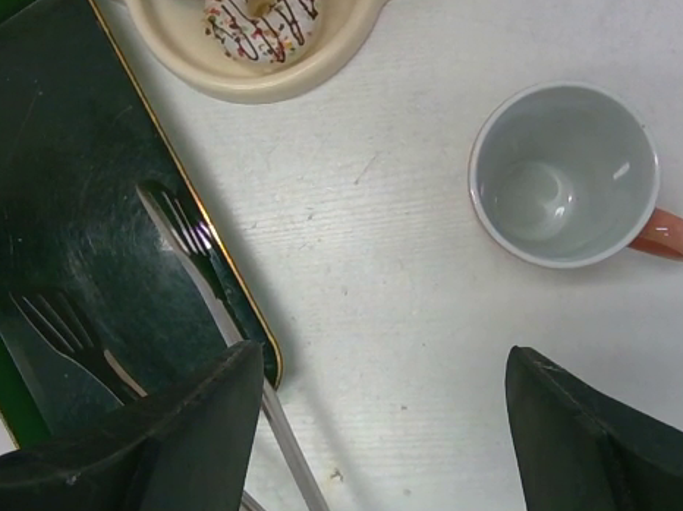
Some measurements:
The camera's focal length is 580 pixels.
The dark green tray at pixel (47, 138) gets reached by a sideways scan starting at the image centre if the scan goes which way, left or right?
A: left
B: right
A
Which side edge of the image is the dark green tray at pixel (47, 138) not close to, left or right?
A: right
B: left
A
